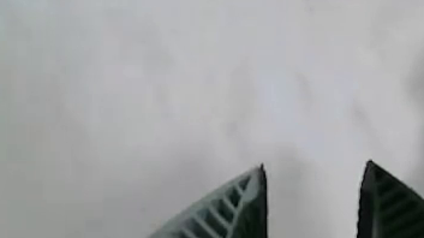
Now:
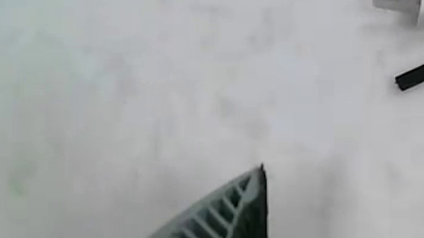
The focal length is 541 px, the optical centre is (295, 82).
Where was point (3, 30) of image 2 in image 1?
out of view
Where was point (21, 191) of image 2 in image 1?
out of view
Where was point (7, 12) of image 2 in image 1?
out of view
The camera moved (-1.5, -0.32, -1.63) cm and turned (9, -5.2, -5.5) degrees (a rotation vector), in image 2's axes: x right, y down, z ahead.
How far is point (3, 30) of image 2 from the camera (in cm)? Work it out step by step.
Match in image 1: out of view, so can't triangulate
Estimated depth ≈ 22.6 cm
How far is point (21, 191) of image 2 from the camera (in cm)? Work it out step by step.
Match in image 1: out of view, so can't triangulate
Estimated depth ≈ 19.5 cm
